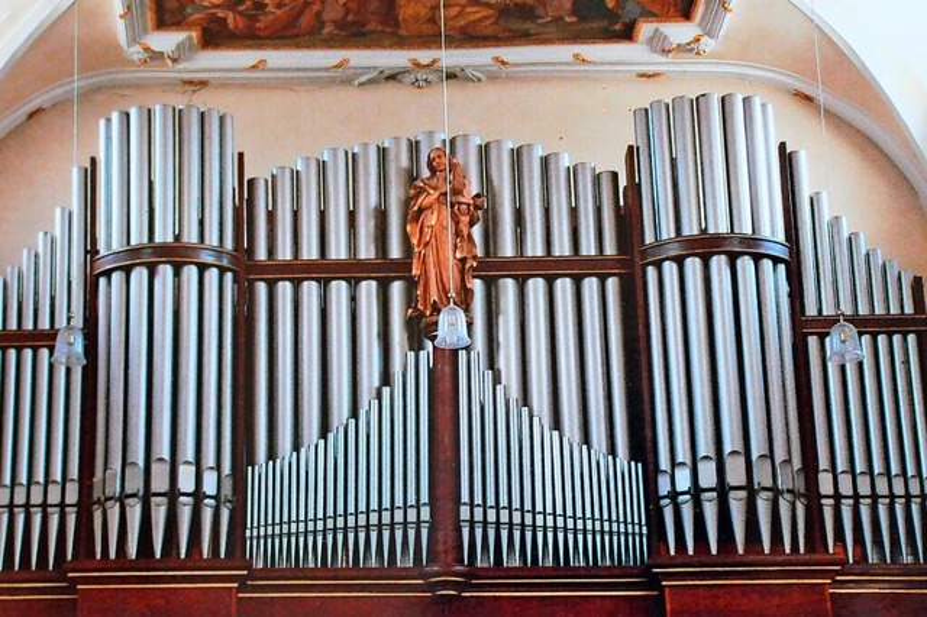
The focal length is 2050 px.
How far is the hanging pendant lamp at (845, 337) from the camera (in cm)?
1430.5
